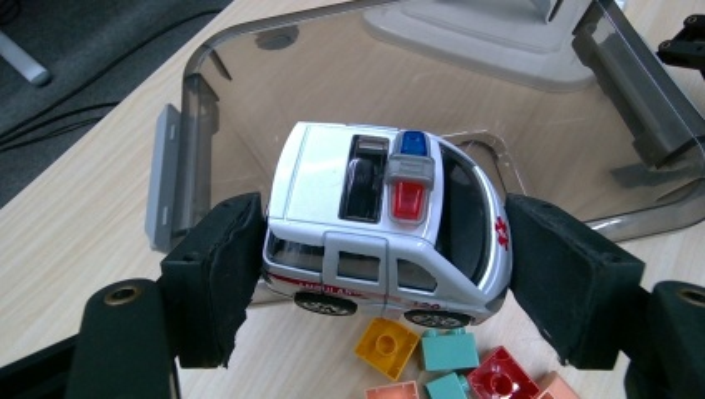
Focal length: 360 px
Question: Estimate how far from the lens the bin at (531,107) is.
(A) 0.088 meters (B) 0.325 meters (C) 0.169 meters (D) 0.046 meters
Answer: B

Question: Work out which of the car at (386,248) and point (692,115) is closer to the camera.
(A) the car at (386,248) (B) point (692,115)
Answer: A

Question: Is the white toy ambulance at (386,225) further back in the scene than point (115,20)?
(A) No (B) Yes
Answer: A

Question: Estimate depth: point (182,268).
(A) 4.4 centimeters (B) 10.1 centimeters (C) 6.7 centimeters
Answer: C

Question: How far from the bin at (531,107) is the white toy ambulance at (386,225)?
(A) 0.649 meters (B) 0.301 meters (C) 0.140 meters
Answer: B

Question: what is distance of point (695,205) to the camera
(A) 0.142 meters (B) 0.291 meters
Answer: A

